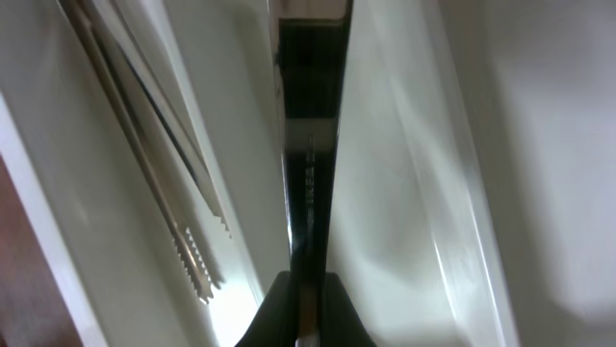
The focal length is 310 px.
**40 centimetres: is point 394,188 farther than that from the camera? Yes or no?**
No

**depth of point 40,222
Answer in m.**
0.163 metres, roughly.

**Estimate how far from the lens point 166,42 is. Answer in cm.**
The depth is 14.1 centimetres.

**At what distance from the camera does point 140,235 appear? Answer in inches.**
8.0 inches or so.

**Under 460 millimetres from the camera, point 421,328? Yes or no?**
Yes

